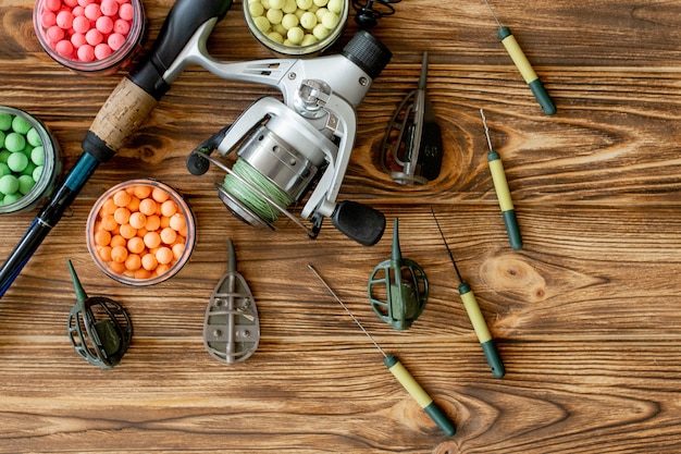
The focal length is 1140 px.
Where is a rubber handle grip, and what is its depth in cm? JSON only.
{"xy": [527, 70], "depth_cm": 59.5}
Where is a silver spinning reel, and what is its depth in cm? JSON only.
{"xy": [293, 137], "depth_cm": 55.5}
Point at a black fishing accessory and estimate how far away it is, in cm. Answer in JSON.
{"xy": [413, 138], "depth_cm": 58.2}
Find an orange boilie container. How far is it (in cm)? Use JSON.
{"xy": [140, 232], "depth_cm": 57.8}
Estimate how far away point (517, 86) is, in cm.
60.3
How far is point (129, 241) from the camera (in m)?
0.576
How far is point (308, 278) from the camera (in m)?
0.607
